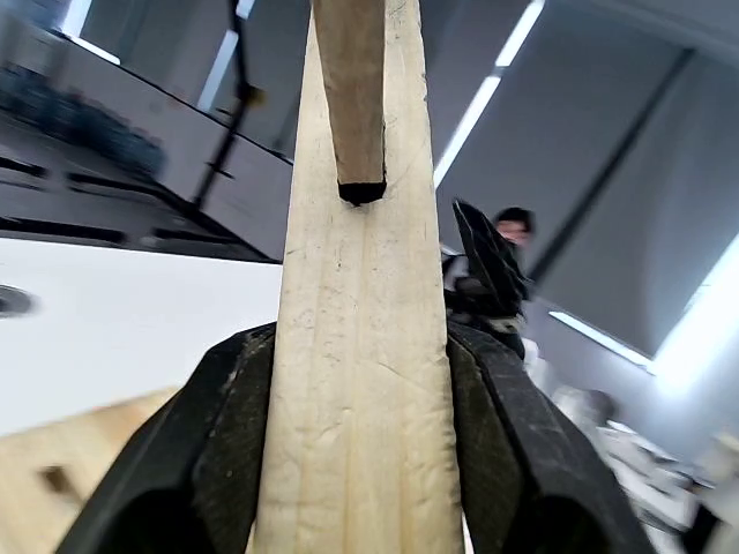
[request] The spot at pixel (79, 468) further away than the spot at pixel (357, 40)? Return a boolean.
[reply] True
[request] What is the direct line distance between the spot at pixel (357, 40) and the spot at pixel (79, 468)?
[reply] 280 mm
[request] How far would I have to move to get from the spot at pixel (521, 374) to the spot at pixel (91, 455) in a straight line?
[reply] 280 mm
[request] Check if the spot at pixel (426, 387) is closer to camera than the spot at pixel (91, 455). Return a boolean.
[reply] True
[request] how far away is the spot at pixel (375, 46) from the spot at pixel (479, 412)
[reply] 69 mm
